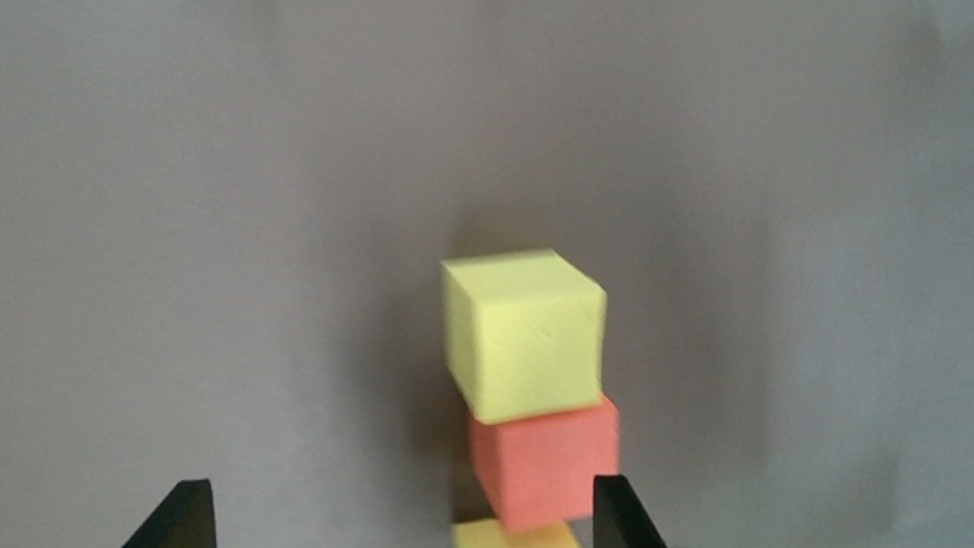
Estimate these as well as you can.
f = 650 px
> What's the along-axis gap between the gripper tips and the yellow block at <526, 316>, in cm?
Approximately 12.0 cm.
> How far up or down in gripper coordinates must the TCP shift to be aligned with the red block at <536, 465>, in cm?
Shift 5.4 cm down.
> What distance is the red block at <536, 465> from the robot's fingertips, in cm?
14.9 cm away.
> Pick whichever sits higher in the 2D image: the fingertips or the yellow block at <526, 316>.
In the 2D image, the yellow block at <526, 316> appears higher than the fingertips.
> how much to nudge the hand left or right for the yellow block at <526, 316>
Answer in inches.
Should be 1.8 in to the right.
